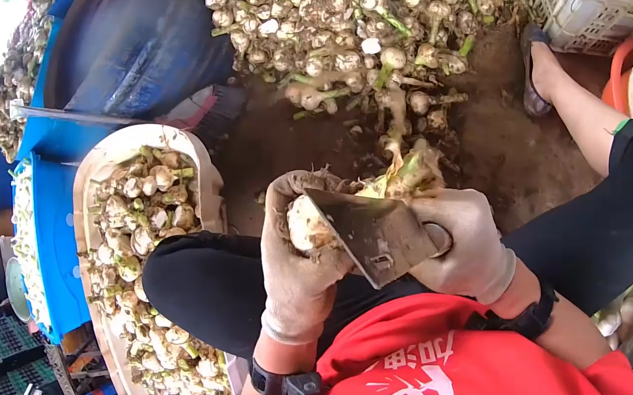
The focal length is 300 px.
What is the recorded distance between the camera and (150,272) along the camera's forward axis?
0.39 meters

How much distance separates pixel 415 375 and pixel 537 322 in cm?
12.4

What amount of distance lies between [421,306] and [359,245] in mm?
259

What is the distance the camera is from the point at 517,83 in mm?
567

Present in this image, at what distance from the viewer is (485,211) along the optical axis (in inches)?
8.03

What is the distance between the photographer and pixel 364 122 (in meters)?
0.69

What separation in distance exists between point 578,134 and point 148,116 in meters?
0.96

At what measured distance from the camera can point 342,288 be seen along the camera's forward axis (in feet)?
1.37

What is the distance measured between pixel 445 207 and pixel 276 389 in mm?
243

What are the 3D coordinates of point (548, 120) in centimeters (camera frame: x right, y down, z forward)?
(54.3, -19.2, 54.0)

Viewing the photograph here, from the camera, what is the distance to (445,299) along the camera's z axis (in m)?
0.32

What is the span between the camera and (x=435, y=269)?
21.1 cm

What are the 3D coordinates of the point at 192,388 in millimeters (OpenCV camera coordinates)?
(-331, 472, 599)

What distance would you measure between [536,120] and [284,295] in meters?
0.68

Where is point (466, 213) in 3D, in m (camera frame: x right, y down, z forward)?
(0.108, 0.011, 0.198)

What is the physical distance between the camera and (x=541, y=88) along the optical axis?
48.3 cm

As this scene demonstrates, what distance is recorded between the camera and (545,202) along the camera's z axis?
54.9 cm

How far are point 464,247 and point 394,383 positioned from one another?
0.13 meters
